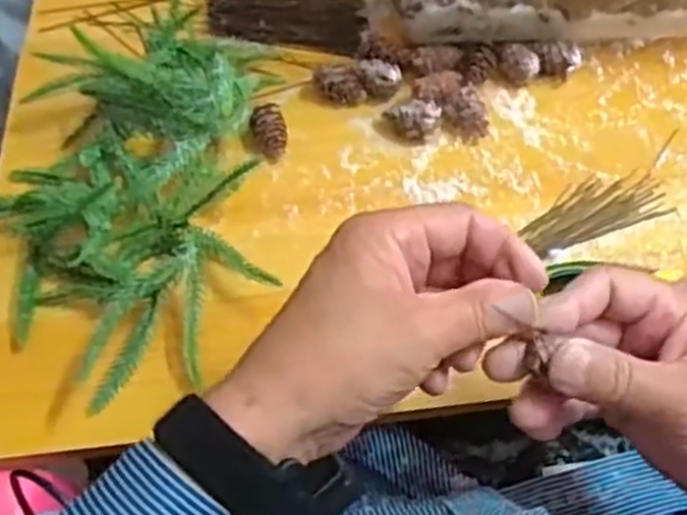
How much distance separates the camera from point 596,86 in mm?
529

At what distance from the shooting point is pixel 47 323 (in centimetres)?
46.7

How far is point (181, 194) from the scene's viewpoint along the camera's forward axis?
471 millimetres

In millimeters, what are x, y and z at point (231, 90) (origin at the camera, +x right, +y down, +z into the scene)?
(-64, -98, 493)

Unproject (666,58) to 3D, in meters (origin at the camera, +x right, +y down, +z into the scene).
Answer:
(0.222, -0.138, 0.536)

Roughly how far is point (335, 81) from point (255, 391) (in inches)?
11.10

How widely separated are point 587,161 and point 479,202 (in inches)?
3.02

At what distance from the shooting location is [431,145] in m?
0.51

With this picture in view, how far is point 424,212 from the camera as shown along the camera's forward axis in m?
0.34

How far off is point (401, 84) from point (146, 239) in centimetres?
18.6

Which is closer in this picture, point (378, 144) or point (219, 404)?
point (219, 404)

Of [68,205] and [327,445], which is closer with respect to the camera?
[327,445]

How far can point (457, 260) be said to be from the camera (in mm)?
354

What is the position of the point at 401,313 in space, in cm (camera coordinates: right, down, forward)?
(2.2, 2.1, 30.3)

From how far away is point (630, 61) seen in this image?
53.9 cm

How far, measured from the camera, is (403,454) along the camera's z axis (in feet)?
1.46

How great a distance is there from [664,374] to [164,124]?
314 millimetres

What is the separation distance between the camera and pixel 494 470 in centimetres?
46.6

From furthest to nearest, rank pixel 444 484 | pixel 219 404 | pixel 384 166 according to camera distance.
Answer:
pixel 384 166 → pixel 444 484 → pixel 219 404

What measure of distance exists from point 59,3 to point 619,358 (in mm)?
464

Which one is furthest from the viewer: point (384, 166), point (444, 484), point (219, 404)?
point (384, 166)

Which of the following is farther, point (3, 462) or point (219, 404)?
point (3, 462)

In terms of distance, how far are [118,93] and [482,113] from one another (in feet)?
0.70
